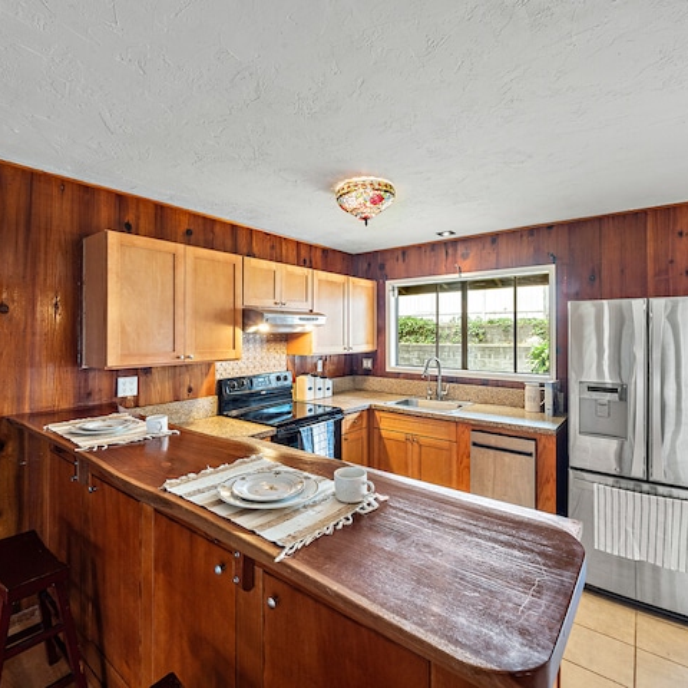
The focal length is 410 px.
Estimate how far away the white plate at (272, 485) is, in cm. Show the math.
Edges: (231, 487), (304, 487)
True span ≈ 22.2 cm
Span in pixels = 304 − 231 = 73 px
Distance = focal length × true span / span in pixels = 410 × 22.2 / 73 = 124.7 cm
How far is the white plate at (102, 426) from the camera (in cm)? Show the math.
Edges: (74, 428), (139, 423)
True span ≈ 30.9 cm
Span in pixels = √((139 − 74)² + (428 − 423)²) = 65 px
Distance = focal length × true span / span in pixels = 410 × 30.9 / 65 = 194.9 cm
